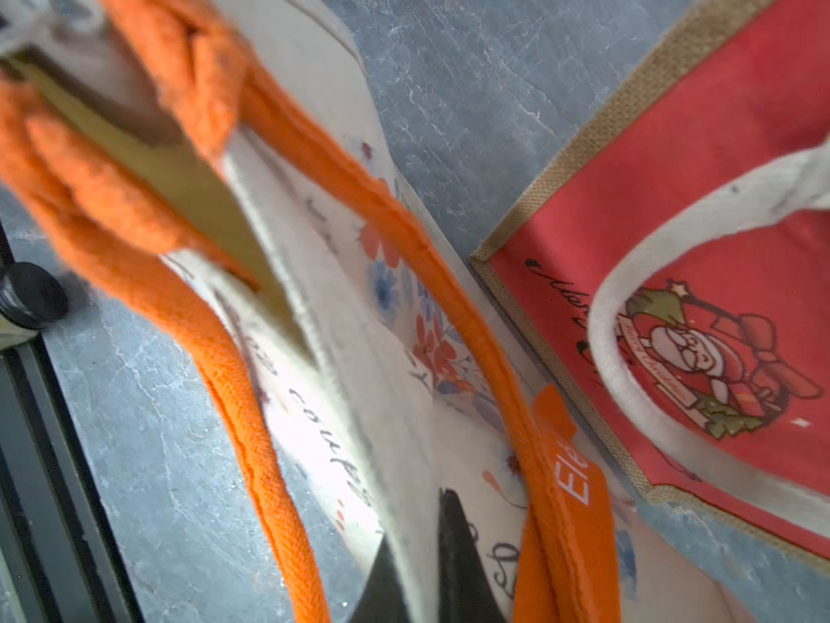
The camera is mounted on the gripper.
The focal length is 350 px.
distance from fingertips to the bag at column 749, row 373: 178 mm
